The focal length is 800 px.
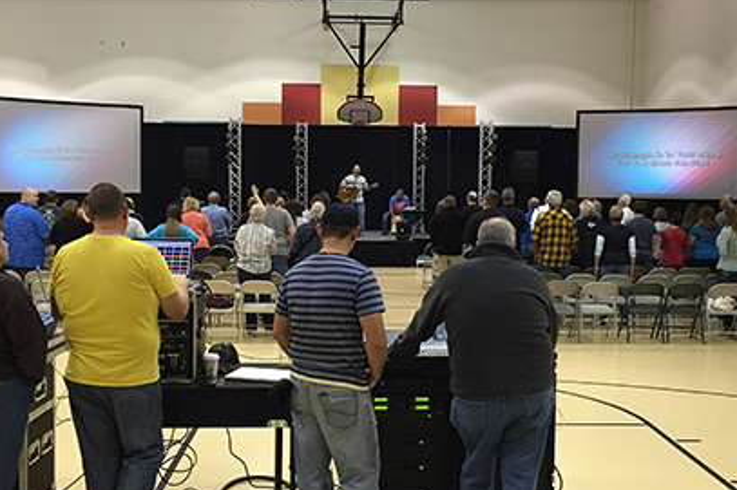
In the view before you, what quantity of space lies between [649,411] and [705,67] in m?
12.1

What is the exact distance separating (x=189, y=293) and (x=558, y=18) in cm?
1712

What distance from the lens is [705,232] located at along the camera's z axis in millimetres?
10076

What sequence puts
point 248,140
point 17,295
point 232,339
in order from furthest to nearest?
point 248,140
point 232,339
point 17,295

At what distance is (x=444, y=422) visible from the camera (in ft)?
11.5

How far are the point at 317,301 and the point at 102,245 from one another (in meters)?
0.84

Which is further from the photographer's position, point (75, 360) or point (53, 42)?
point (53, 42)

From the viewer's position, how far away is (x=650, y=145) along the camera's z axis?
49.1 feet

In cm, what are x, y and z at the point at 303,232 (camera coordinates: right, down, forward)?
(-58, -11, 714)

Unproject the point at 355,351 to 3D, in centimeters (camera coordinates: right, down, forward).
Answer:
(-5, 40, 301)

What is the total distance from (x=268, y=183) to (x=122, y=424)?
51.2 ft

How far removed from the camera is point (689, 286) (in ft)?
27.9

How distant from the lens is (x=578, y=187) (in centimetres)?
1553

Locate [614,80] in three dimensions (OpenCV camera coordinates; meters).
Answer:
(5.86, -3.92, 18.88)

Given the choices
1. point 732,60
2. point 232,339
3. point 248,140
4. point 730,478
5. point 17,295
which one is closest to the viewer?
point 17,295

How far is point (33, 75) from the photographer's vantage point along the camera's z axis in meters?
18.8

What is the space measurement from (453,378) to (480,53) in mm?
16553

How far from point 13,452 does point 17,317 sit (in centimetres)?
55

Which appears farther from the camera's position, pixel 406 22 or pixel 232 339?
pixel 406 22

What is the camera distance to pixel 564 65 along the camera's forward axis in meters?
18.8

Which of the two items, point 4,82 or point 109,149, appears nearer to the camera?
point 109,149

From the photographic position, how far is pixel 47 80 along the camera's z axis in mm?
18781

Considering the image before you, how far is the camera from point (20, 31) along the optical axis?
61.7 feet
